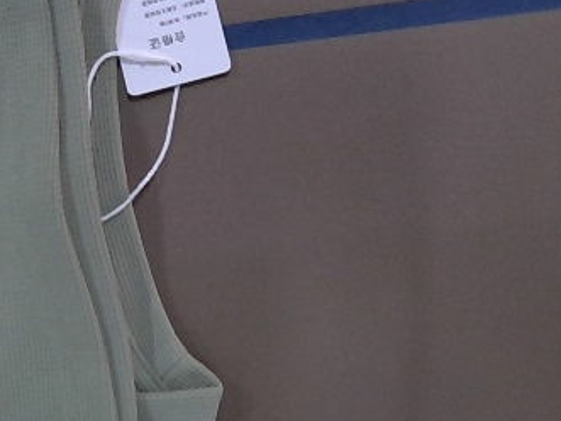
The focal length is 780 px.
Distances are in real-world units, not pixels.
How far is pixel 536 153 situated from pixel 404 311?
7.4 centimetres

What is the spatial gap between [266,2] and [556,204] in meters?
0.127

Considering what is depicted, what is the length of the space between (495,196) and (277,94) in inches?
3.41

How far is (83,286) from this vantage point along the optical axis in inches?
11.10

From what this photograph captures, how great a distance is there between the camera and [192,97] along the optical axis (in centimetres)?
28.8

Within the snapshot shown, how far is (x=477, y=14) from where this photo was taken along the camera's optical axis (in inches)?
11.44

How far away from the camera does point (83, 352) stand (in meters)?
0.284

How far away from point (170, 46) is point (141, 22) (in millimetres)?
14

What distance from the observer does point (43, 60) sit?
280 millimetres

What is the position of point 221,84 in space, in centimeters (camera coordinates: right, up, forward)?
(-2.2, 4.7, 28.8)

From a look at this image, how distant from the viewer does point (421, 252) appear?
0.292 metres

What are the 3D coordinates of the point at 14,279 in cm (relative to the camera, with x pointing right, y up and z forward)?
(-9.9, -2.6, 28.4)

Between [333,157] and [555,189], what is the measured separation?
7.9cm

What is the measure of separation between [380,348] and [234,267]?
60 millimetres

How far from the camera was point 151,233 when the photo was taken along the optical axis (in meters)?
0.290

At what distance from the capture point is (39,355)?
0.284 metres

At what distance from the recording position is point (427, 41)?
290mm

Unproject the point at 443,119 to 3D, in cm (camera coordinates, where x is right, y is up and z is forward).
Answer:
(5.8, 3.3, 29.1)
